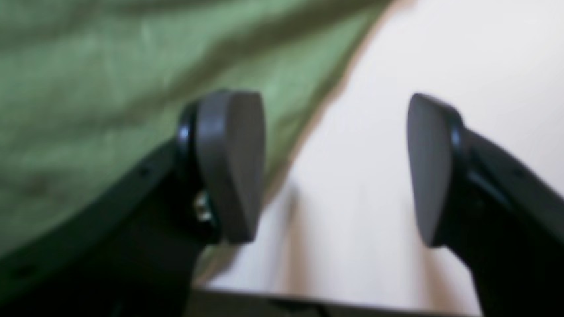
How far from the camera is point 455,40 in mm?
155

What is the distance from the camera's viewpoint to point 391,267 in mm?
168

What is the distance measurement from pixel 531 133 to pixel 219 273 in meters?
0.167

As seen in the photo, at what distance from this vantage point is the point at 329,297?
0.164 m

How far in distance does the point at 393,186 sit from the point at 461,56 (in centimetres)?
6.8

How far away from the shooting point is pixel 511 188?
0.215ft

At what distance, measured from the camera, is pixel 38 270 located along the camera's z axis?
5.9 centimetres

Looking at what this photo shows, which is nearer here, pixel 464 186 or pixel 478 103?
pixel 464 186

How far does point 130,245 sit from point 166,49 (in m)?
0.083

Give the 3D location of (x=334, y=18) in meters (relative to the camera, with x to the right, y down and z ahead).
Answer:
(0.021, -0.056, 0.143)

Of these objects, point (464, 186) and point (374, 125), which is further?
point (374, 125)

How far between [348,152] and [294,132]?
0.026 m

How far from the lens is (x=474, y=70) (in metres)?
0.160

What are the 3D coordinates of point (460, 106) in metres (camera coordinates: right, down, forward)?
(0.084, -0.024, 0.161)

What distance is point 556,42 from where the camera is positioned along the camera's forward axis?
16.7 cm

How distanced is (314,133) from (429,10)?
75 millimetres

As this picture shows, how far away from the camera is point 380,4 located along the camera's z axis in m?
0.146

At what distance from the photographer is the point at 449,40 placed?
15.4cm

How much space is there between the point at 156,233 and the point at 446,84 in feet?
0.451

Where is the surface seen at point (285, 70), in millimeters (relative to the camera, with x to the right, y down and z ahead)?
(2, -35, 143)

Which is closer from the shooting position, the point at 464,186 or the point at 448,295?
the point at 464,186
